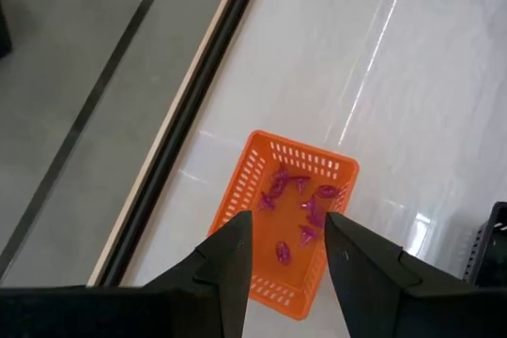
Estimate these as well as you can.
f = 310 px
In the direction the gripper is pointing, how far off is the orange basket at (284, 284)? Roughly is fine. 16 centimeters
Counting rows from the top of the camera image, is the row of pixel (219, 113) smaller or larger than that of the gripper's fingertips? smaller
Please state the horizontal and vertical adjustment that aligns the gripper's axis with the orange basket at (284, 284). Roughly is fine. right: 1 centimeter and down: 16 centimeters
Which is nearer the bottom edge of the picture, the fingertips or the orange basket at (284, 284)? the orange basket at (284, 284)
